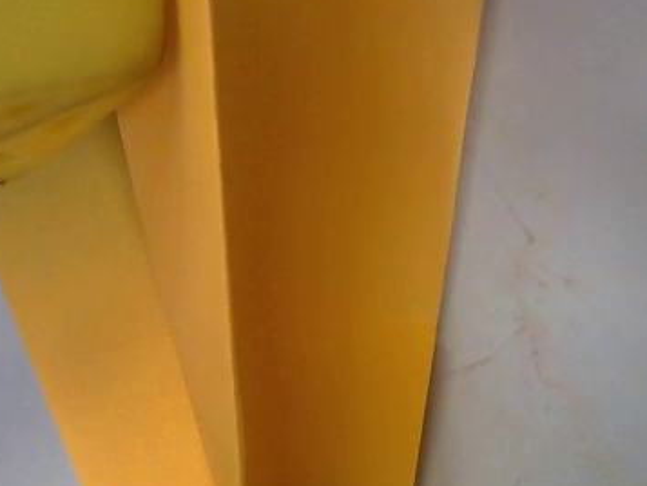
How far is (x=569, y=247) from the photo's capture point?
7.5cm

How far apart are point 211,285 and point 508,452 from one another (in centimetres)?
3.9

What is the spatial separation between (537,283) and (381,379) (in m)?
0.020

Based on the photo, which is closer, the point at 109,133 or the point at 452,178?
the point at 452,178

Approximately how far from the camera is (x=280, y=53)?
79mm

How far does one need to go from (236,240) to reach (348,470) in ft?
0.098

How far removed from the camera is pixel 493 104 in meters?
0.081

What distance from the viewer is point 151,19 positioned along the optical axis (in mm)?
66

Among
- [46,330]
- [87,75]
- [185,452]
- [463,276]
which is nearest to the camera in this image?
[87,75]

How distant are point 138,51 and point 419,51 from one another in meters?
0.031

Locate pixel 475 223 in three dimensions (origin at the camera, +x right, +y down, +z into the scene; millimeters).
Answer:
(16, -2, 81)

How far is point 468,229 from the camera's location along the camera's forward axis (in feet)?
0.266

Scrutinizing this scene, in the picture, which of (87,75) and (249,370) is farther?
(249,370)

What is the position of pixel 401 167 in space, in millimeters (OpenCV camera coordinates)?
(8, -8, 81)

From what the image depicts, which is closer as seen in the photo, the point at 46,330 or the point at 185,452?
the point at 185,452

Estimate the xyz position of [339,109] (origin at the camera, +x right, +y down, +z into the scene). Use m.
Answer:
(0.002, -0.014, 0.081)

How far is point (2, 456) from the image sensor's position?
0.452 feet

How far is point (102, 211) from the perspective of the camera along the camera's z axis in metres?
0.117

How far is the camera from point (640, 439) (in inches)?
2.72

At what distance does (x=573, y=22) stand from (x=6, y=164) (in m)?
0.062

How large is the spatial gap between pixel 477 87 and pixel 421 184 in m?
0.012

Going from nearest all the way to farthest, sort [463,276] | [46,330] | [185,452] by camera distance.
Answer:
[463,276], [185,452], [46,330]

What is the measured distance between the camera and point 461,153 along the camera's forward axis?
0.082 m
